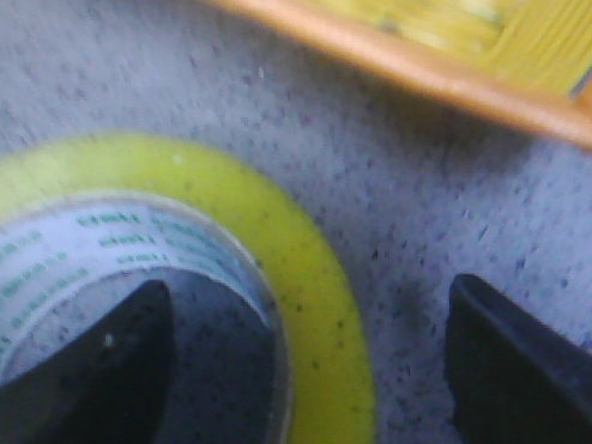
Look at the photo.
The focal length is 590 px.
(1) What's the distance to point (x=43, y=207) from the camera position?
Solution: I'd estimate 132 mm.
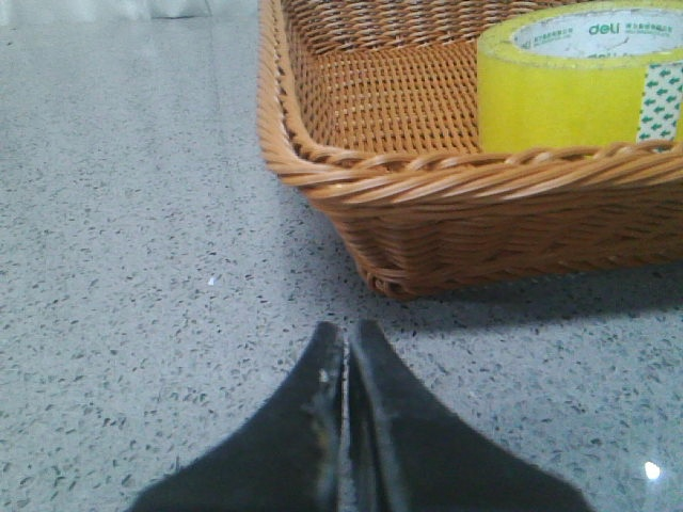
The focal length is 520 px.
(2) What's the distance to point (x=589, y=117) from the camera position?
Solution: I'd estimate 207 mm.
